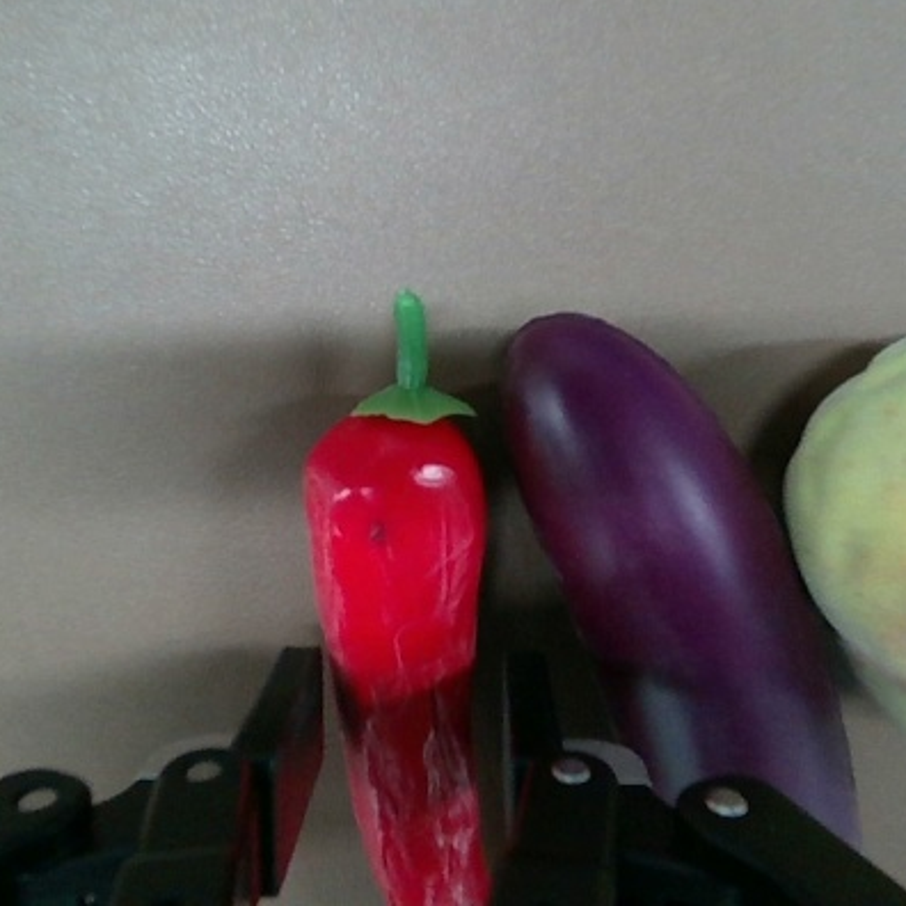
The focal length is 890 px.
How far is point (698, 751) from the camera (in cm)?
14.0
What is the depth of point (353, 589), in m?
0.143
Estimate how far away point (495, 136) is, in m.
0.165
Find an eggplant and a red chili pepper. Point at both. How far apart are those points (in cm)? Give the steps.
Eggplant: at (701, 630), depth: about 13.8 cm
Red chili pepper: at (392, 481), depth: about 14.0 cm
Offset in the image plane: about 5.3 cm
Depth offset = 14.0 - 13.8 = 0.2 cm
Total distance = sqrt(offset in the image plane^2 + depth offset^2) = sqrt(5.3^2 + 0.2^2) = 5.3 cm
